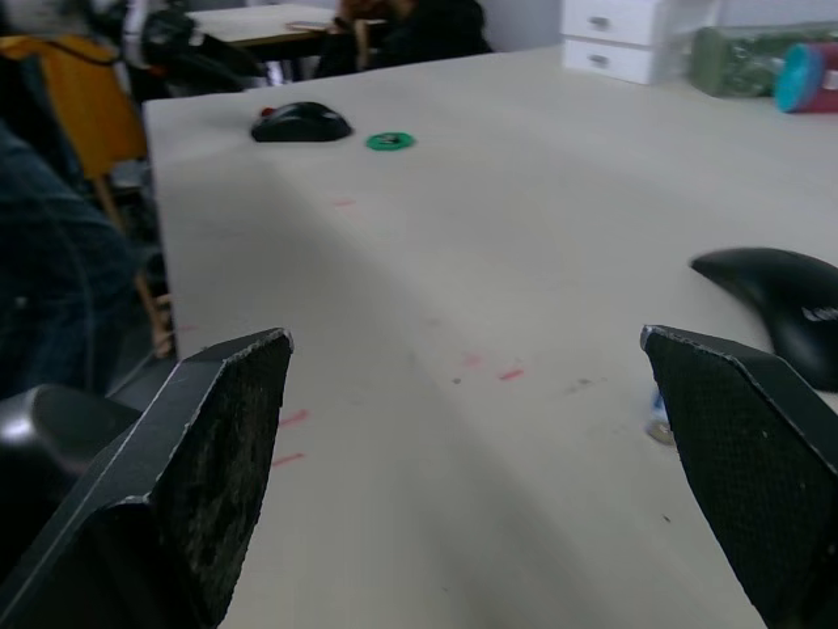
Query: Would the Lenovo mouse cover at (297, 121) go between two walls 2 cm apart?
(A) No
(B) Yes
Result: (A) No
